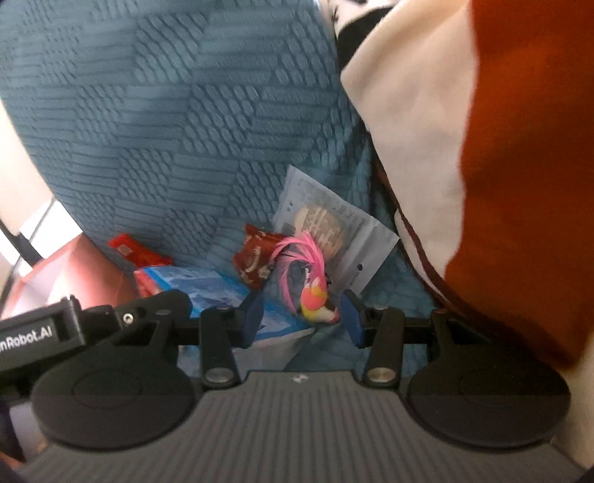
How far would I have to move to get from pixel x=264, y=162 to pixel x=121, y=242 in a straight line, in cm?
19.7 cm

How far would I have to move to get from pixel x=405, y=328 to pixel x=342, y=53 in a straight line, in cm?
17.6 cm

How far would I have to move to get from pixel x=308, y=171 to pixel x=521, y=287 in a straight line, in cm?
19.9 cm

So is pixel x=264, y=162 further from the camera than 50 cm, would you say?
No

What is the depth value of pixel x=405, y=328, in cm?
8.4 cm

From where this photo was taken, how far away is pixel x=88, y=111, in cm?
18.2 cm

